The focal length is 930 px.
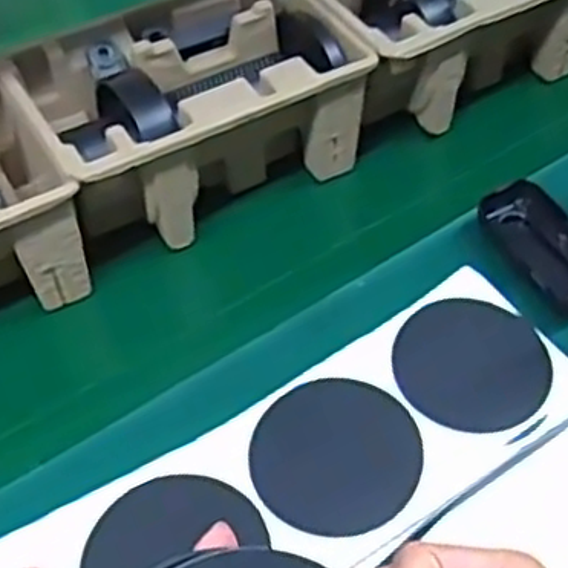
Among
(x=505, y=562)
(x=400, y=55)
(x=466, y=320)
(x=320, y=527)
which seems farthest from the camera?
(x=400, y=55)

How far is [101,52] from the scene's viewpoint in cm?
65.3

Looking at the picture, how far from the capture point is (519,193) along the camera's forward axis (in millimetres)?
659

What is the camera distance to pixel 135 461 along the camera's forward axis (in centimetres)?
61.0

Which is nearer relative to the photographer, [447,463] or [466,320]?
[447,463]

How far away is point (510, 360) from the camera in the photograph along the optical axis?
1.842 ft

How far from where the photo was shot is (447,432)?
1.717ft

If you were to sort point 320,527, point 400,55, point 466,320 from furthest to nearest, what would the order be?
point 400,55 > point 466,320 > point 320,527

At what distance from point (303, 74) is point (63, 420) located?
29.2cm

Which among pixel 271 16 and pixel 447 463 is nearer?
pixel 447 463

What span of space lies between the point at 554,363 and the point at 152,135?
0.296m

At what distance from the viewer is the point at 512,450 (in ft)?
1.686

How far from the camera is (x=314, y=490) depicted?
0.507 meters

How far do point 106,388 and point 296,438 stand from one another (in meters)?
0.208

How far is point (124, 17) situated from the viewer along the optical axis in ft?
2.198

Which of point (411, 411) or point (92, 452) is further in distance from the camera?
point (92, 452)

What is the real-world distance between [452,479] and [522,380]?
0.271ft

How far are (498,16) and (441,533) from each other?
0.356 m

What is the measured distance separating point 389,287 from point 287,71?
0.164 metres

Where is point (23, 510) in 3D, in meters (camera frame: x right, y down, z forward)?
(-0.154, 0.135, 0.581)

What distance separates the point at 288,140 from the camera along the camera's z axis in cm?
70.6

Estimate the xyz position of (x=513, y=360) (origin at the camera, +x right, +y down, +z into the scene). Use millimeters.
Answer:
(141, 47, 561)

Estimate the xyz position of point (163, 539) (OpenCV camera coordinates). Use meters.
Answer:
(-0.062, 0.133, 0.498)
